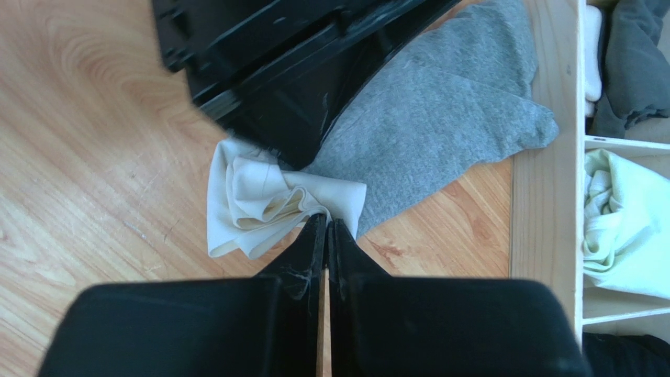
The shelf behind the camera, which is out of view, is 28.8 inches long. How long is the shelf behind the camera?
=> The shelf is 28.8 inches long.
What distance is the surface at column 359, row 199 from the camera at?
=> about 16.0cm
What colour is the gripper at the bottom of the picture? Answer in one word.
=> Black
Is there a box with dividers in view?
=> Yes, there is a divided wooden box on the right.
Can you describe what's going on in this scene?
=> A black gripper is holding or touching a crumpled white part of a fabric item that also has a grey section, on a wood-grain surface. To the right is a light wooden box with compartments holding white and dark grey cloth. Another black object juts in from the top of the view.
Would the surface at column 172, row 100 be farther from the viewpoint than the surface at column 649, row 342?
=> no
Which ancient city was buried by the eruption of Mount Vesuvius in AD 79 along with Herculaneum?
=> Pompeii
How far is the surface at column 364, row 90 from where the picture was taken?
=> about 19.2cm
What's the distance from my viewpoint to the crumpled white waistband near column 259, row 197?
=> about 15.4cm
